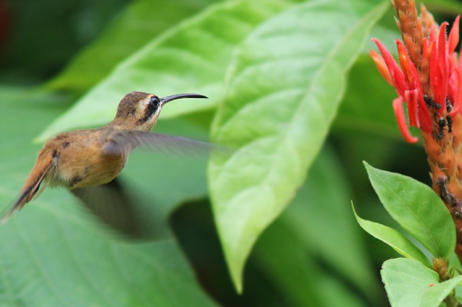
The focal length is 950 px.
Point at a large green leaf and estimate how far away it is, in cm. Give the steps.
Position in the image: (416, 210)
Endpoints: (365, 162), (454, 247)
Span in pixels = sqrt((454 - 365)^2 + (247 - 162)^2) = 123 px
Physical span: about 5.3 cm
Depth = focal length * physical span / span in pixels = 950 * 5.3 / 123 = 40.9 cm
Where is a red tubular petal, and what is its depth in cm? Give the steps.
Position in the image: (442, 67)
Endpoints: (440, 113), (443, 22)
Span in pixels = sqrt((443 - 440)^2 + (113 - 22)^2) = 91 px
Physical span: about 3.9 cm
Depth = focal length * physical span / span in pixels = 950 * 3.9 / 91 = 40.7 cm
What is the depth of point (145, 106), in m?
0.45
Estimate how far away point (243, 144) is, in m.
0.56
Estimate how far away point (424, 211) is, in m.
0.41
